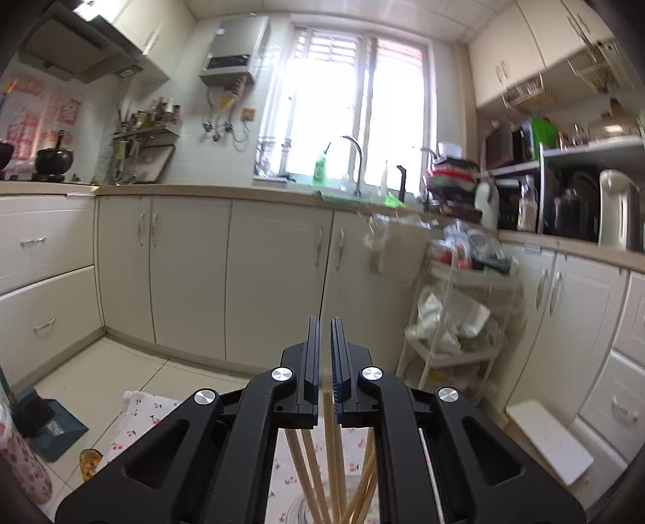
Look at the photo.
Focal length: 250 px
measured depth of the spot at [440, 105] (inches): 51.2
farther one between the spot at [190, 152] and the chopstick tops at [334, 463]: spot at [190, 152]
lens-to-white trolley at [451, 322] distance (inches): 27.1
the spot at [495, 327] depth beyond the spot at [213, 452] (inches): 24.6
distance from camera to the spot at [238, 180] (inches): 53.1
